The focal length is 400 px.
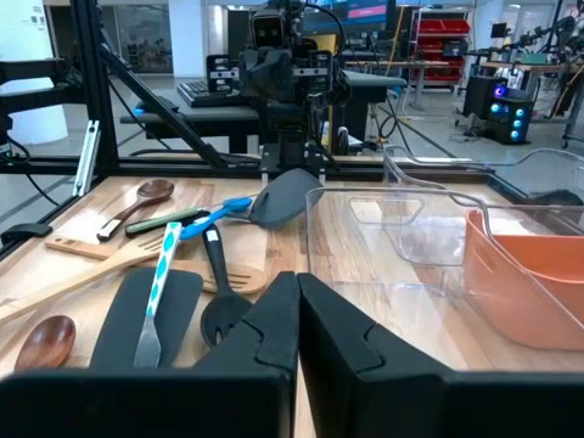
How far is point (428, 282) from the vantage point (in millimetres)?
455

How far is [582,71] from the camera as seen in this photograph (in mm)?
4302

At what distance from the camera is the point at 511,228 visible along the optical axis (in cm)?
59.8

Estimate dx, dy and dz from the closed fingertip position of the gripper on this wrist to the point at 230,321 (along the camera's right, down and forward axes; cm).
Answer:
(-5.7, 7.3, 24.2)

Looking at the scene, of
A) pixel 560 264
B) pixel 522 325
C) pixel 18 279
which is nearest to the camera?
pixel 522 325

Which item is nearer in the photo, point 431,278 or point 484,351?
point 484,351

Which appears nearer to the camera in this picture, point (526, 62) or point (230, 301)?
point (230, 301)

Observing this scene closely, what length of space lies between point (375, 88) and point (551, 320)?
931 mm

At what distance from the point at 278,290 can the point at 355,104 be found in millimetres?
1145

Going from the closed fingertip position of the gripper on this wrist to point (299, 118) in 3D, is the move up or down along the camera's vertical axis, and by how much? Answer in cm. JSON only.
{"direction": "up", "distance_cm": 19.5}

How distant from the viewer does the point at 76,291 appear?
403 mm

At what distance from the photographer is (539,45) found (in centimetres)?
498.6

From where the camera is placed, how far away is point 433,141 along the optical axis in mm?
4535

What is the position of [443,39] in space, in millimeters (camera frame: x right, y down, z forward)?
(1951, -2328, 5299)

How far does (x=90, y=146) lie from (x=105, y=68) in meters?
0.141

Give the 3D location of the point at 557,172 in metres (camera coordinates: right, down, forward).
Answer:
(0.432, -0.077, 0.682)

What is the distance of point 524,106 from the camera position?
179.95 inches

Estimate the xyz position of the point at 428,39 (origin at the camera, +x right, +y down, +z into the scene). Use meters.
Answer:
(1.765, -2.332, 5.294)

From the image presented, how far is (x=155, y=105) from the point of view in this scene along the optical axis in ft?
2.304

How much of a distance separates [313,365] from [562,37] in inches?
227.02

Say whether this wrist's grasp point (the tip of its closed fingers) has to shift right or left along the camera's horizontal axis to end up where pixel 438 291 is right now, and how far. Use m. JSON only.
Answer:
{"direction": "right", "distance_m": 0.155}

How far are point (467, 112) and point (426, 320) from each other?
5400 mm

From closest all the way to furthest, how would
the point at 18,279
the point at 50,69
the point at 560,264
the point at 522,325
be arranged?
1. the point at 522,325
2. the point at 18,279
3. the point at 560,264
4. the point at 50,69

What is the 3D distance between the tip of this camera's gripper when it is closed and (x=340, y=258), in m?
0.391

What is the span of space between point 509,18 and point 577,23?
896mm

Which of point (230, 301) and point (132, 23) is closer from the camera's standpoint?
point (230, 301)

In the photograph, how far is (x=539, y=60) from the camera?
4718 millimetres
